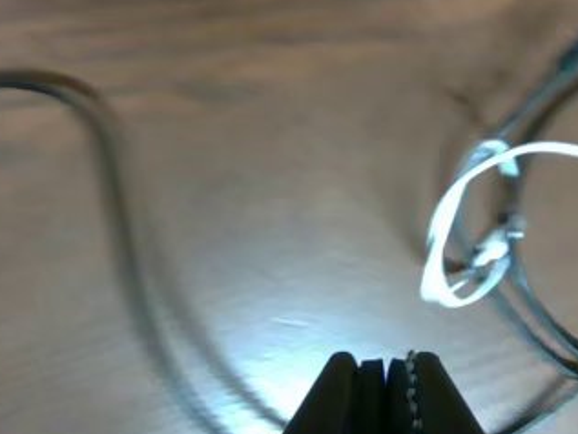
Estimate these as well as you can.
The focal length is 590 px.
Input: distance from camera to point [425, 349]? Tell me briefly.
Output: Relative to the camera, point [425, 349] sits at a depth of 27.7 cm.
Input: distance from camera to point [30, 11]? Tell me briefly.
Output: Relative to the camera, point [30, 11] sits at a depth of 25.7 cm.
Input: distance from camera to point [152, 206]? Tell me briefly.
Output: Relative to the camera, point [152, 206] sits at a depth of 26.7 cm.
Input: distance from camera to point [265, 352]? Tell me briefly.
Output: Relative to the camera, point [265, 352] sits at a depth of 27.4 cm.
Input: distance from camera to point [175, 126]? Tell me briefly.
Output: Relative to the camera, point [175, 126] sits at a depth of 26.4 cm.
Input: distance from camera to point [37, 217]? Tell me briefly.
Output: Relative to the camera, point [37, 217] sits at a depth of 26.5 cm.
